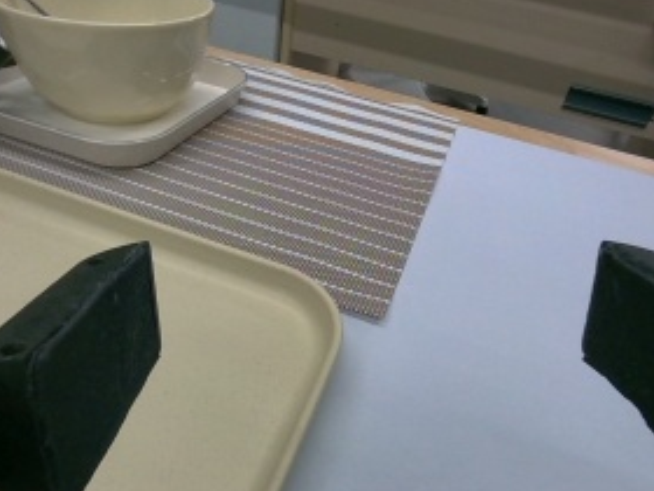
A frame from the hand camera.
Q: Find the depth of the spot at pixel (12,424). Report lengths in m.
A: 0.062 meters
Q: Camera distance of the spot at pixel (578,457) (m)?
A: 0.168 meters
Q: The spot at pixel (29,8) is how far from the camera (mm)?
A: 297 millimeters
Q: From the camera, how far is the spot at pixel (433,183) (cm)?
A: 30.6 centimeters
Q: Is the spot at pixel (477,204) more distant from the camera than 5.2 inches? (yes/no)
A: yes
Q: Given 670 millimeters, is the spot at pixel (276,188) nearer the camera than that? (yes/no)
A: yes
